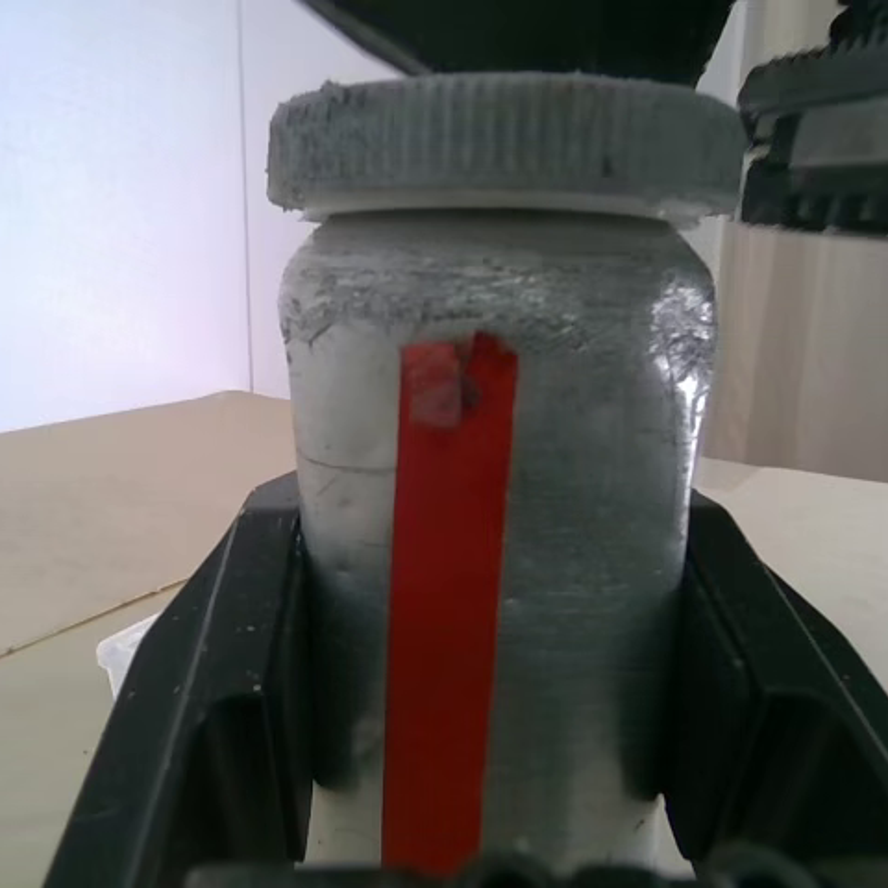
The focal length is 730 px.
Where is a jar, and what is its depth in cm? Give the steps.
Pixel: (496, 535)
Endpoints: (298, 473), (689, 473)
Size in the image = 689 − 298 = 391 px
True size ≈ 3.6 cm
Distance = focal length × true size ÷ size in the image = 730 × 3.6 ÷ 391 = 6.7 cm
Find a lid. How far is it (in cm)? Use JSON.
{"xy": [500, 143], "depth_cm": 5.7}
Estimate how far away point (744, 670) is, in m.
0.060
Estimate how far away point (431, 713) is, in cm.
6.5
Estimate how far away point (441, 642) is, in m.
0.063
